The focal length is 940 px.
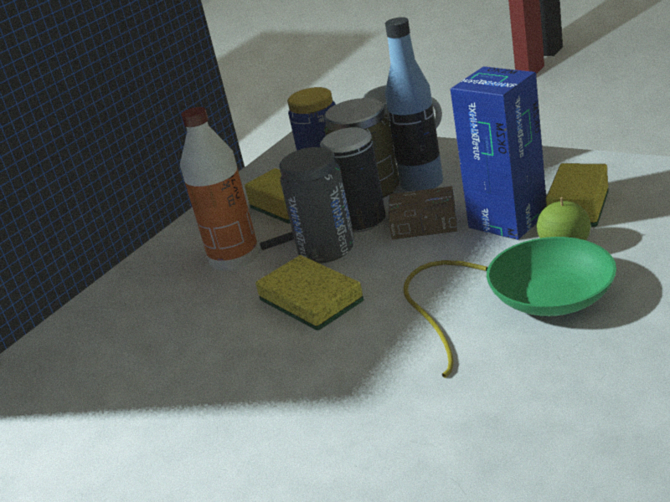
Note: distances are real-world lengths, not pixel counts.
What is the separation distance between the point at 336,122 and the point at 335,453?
1.661 ft

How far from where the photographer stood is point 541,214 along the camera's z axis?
108.3 centimetres

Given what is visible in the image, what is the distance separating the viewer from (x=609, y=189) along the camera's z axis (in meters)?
1.194

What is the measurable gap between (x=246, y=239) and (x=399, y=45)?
31.3cm

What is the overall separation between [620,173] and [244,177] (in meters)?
0.549

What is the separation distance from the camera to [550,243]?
3.475ft

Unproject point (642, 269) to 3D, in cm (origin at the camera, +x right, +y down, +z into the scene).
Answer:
(33.8, 2.1, 103.2)

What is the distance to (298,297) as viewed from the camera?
1.065 m

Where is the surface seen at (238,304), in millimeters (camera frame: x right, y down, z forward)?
(-116, 64, 1127)

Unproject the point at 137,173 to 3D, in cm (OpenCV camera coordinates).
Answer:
(-31.3, -12.3, 149.2)

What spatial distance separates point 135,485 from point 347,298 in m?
0.316

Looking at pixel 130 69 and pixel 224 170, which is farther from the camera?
pixel 130 69

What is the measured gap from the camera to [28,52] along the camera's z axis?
4.230 ft

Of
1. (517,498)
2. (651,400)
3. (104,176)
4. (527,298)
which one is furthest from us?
(104,176)

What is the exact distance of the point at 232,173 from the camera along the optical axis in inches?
45.24

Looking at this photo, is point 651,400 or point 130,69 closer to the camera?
point 651,400

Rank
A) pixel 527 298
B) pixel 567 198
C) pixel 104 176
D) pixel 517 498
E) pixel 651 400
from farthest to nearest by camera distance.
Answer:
pixel 104 176, pixel 567 198, pixel 527 298, pixel 651 400, pixel 517 498

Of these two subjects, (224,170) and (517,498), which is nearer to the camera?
(517,498)

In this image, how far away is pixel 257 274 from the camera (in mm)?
1178

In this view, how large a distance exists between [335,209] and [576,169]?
1.006 feet

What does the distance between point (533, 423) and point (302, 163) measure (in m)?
0.433

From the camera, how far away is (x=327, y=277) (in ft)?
3.576

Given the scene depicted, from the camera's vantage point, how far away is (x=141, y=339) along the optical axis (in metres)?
1.101
